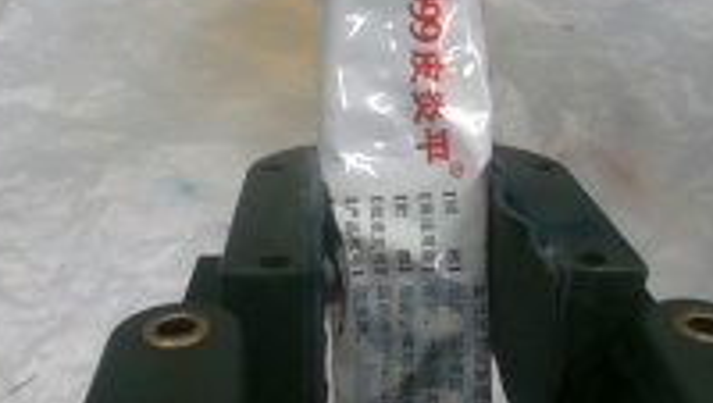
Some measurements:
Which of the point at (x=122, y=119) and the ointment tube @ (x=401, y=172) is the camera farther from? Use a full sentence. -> Of the pair the point at (x=122, y=119) and the ointment tube @ (x=401, y=172), the one farther out is the point at (x=122, y=119).
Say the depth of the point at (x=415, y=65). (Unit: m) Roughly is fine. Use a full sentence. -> The z-distance from the camera to the point at (x=415, y=65) is 0.10m.
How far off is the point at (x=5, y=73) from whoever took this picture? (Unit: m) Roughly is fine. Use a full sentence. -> The distance between the lens and the point at (x=5, y=73) is 0.28m.
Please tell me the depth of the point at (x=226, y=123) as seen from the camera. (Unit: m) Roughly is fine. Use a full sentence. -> Looking through the camera, the point at (x=226, y=123) is about 0.27m away.
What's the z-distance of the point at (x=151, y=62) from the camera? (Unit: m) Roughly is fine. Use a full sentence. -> The estimated depth of the point at (x=151, y=62) from the camera is 0.29m.
